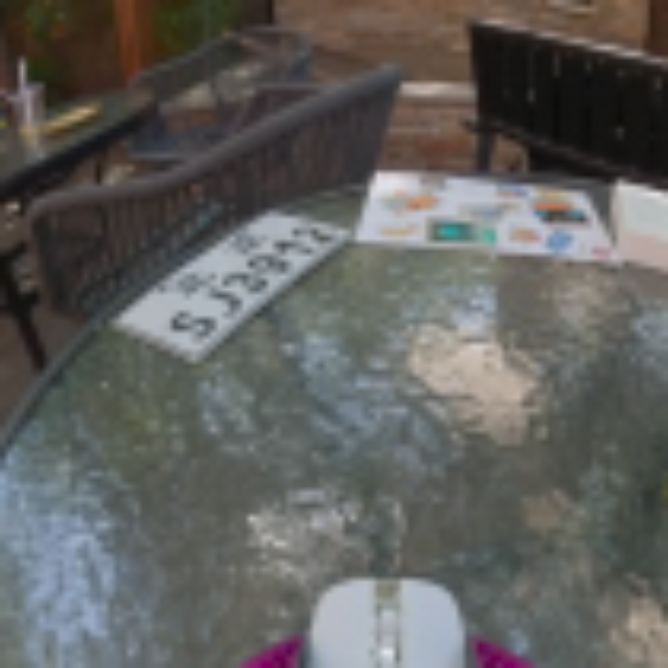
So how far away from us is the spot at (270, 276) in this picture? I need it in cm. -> approximately 39.3 cm
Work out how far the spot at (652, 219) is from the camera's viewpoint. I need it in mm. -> approximately 412 mm
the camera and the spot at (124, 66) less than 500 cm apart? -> yes
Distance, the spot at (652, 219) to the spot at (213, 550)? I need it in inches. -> approximately 16.5 in
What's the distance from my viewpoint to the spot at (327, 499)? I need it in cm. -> approximately 24.2 cm
